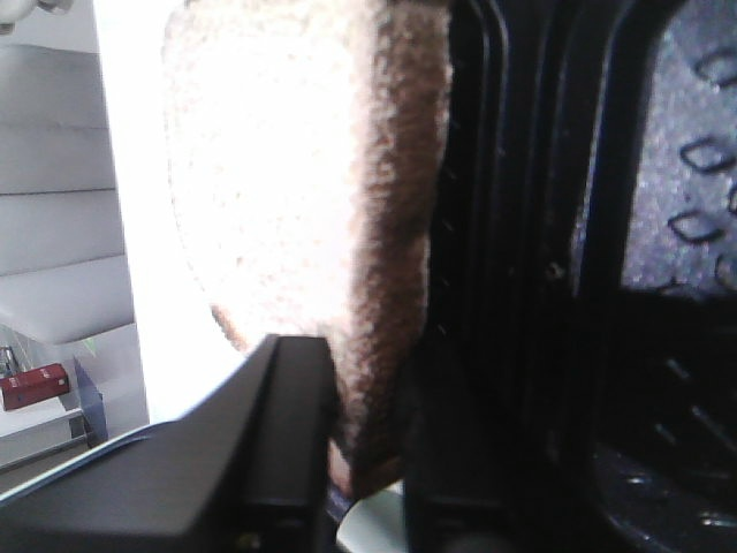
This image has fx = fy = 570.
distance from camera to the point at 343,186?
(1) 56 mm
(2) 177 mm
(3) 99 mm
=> 3
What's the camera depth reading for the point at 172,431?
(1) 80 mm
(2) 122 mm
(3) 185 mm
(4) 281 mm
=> 1
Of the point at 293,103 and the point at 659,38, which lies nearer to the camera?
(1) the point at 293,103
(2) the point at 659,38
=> 2
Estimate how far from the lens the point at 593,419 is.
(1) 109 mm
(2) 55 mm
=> 1
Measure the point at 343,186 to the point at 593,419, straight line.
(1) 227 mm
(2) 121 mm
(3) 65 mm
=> 3
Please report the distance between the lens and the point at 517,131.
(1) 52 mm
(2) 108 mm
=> 2
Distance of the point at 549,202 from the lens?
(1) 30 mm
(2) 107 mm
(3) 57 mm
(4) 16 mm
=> 2
